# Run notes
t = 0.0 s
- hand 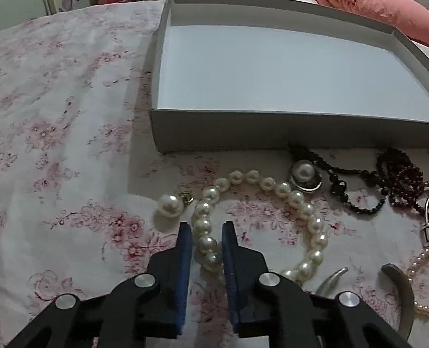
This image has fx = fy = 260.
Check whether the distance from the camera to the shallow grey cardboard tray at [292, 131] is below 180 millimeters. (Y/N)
Y
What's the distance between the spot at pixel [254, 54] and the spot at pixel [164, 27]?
87 millimeters
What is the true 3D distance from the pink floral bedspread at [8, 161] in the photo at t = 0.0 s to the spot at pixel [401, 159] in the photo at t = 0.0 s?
287 millimeters
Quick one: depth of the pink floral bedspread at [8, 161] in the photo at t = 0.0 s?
143 millimeters
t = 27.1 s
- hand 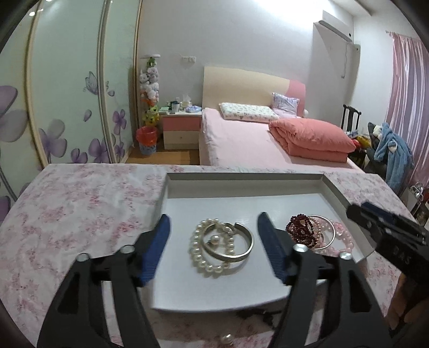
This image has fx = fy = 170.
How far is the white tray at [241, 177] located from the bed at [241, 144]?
958 millimeters
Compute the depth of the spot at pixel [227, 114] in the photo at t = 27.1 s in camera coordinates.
1647 millimeters
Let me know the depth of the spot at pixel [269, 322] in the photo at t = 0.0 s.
65 millimeters
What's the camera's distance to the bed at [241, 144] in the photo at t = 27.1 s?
1202 millimeters
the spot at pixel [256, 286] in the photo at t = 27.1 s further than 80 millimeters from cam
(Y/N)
Y
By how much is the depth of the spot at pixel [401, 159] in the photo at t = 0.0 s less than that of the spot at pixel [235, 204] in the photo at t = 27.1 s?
104 millimeters
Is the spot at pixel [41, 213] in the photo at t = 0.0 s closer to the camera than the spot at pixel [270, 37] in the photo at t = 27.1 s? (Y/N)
Y
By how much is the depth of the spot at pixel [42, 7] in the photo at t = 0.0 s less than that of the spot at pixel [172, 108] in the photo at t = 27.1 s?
847 millimeters
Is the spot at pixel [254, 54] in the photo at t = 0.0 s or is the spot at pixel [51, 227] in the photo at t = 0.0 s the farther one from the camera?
The spot at pixel [254, 54] in the photo at t = 0.0 s
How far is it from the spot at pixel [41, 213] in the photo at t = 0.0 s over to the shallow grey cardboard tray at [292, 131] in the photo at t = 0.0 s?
153 millimeters
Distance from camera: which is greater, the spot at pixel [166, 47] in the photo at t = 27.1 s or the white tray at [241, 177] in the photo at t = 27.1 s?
The spot at pixel [166, 47] in the photo at t = 27.1 s
